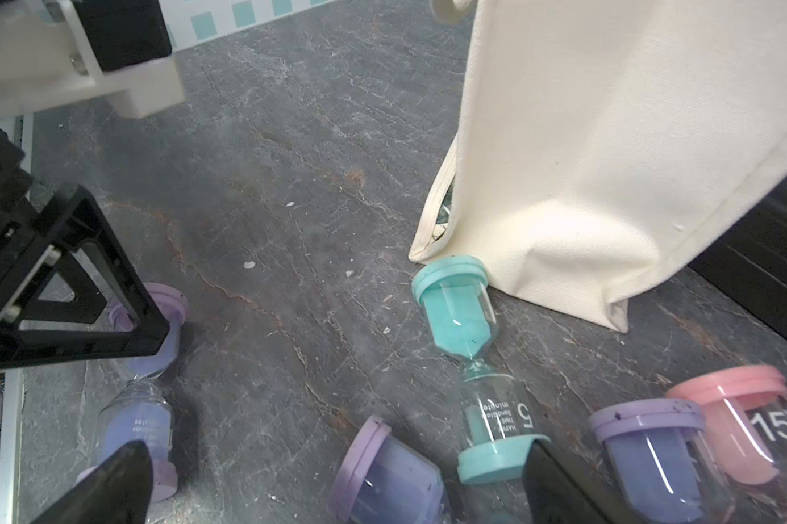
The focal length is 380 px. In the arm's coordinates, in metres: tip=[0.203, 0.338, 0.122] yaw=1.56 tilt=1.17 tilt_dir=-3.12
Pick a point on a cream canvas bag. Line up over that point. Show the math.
Cream canvas bag: at (675, 53)
Where the gripper would land: (355, 521)
Gap right in the image ≈ 0.124 m
Gap up in the image ≈ 0.121 m
Image right, in the arm's axes = (cos(yaw), sin(yaw)) = (cos(1.56), sin(1.56)) = (0.011, 1.000)
Image up, in the arm's axes = (-sin(yaw), cos(yaw)) = (-1.000, 0.011)
Move = gap right × image right + gap up × image up = 0.124 × (0.011, 1.000) + 0.121 × (-1.000, 0.011) = (-0.120, 0.125) m
Goal = tip + move = (0.203, 0.338) + (-0.120, 0.125) = (0.083, 0.463) m
Length of the move = √((-0.120)² + 0.125²) = 0.173 m
Lined up to begin with (within 0.02 m)? 0.173 ≥ 0.02, so no
